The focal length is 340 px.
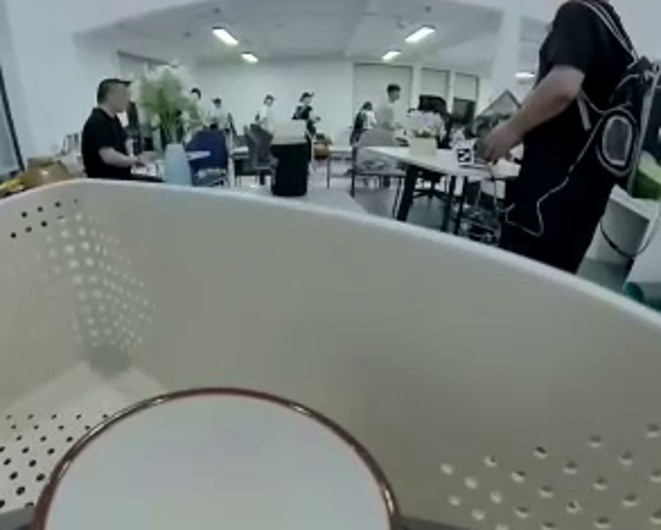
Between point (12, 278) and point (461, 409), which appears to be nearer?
point (461, 409)

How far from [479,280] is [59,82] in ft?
16.174

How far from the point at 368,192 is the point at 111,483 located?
165.15 inches

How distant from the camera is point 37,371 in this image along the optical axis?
0.585ft

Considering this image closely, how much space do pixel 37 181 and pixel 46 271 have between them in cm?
387.0

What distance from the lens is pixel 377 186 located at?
4.258 meters

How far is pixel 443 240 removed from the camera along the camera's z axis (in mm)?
89

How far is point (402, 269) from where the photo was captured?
0.311 feet

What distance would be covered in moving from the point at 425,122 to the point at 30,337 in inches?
67.32

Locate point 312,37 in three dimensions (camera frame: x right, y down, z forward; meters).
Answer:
(-0.088, -3.232, 4.709)

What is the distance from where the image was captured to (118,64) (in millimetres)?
4265

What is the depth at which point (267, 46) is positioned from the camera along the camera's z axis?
4.940m

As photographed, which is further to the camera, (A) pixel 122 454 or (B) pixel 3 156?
(B) pixel 3 156

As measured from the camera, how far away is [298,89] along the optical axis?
17.206 ft

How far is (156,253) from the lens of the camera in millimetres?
155

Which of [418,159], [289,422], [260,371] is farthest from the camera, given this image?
[418,159]

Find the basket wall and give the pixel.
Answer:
[607,443]

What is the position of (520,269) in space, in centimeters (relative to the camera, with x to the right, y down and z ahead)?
(4.4, 0.0, 8.0)
